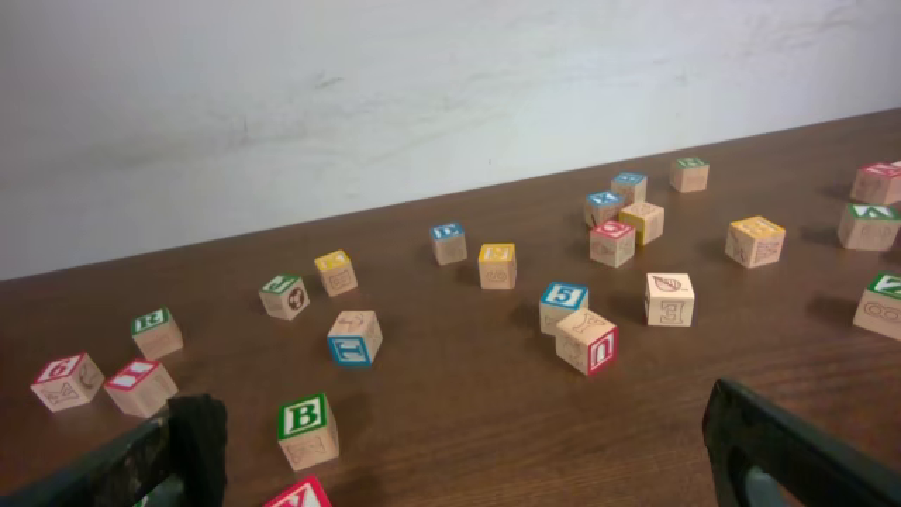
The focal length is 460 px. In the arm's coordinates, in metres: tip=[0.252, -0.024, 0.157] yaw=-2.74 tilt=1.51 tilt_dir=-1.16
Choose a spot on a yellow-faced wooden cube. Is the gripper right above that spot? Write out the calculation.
Yellow-faced wooden cube: at (499, 252)
Going straight down, the gripper lands: below the image
Error right in the image ~ 0.024 m
Error up in the image ~ 0.299 m
Image right, in the arm's axes = (cos(yaw), sin(yaw)) = (cos(-2.74), sin(-2.74)) = (-0.920, -0.391)
Image up, in the arm's axes = (-sin(yaw), cos(yaw)) = (0.391, -0.920)
Move = error right * image right + error up * image up = 0.024 * (-0.920, -0.391) + 0.299 * (0.391, -0.920) = (0.095, -0.284) m
New position = tip + move = (0.252, -0.024) + (0.095, -0.284) = (0.347, -0.308) m
Distance to move = sqrt(0.095**2 + (-0.284)**2) = 0.299 m
Lined up (within 0.02 m)? 0.299 >= 0.02, so no
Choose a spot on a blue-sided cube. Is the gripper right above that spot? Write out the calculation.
Blue-sided cube: at (565, 297)
Going straight down, the gripper lands: below the image
Error right in the image ~ 0.068 m
Error up in the image ~ 0.221 m
Image right, in the arm's axes = (cos(yaw), sin(yaw)) = (cos(-2.74), sin(-2.74)) = (-0.920, -0.391)
Image up, in the arm's axes = (-sin(yaw), cos(yaw)) = (0.391, -0.920)
Move = error right * image right + error up * image up = 0.068 * (-0.920, -0.391) + 0.221 * (0.391, -0.920) = (0.024, -0.230) m
New position = tip + move = (0.252, -0.024) + (0.024, -0.230) = (0.276, -0.254) m
Distance to move = sqrt(0.024**2 + (-0.230)**2) = 0.231 m
Lined up (within 0.02 m)? 0.231 >= 0.02, so no
